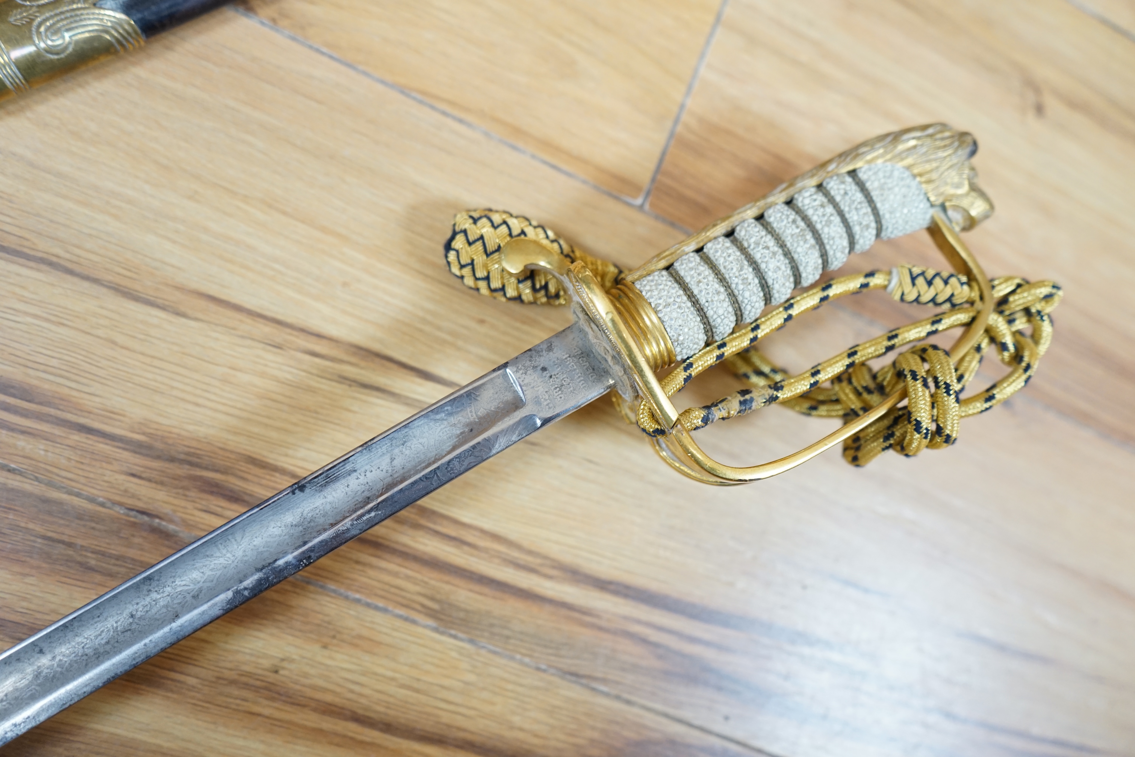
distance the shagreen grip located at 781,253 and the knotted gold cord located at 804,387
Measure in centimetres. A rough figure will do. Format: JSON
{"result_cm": 4}
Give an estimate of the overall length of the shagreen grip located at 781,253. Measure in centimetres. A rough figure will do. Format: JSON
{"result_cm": 10}
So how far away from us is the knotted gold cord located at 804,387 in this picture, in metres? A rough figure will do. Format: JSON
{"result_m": 0.27}
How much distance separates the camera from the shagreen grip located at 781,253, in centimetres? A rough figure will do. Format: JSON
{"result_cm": 26}
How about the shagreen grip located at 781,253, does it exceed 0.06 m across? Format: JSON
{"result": false}
